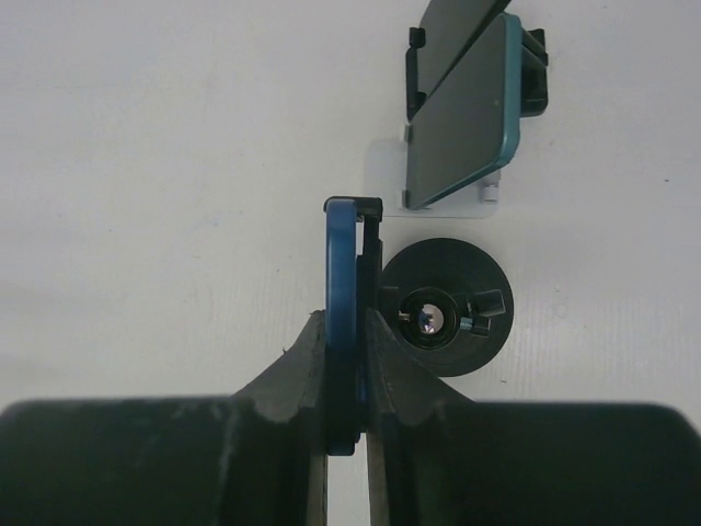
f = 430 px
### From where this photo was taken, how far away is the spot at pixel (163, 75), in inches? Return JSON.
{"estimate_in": 17.0}

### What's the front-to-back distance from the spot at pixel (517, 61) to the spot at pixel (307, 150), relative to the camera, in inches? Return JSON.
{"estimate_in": 8.0}

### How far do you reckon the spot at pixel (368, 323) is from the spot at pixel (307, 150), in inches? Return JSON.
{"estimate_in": 11.6}

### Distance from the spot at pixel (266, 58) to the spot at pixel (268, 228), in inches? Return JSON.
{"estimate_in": 6.5}

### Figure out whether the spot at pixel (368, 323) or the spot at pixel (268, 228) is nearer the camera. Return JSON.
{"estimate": "spot at pixel (368, 323)"}

